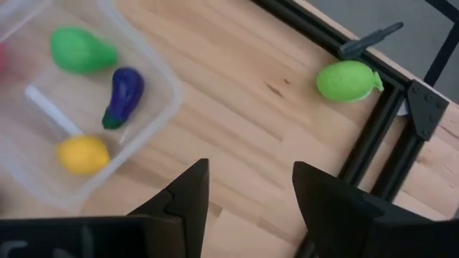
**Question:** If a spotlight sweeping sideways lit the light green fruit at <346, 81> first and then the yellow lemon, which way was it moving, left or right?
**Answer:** Left.

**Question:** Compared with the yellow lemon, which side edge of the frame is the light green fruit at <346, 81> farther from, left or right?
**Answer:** Left.

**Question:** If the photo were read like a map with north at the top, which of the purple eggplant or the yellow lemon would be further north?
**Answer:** The purple eggplant.

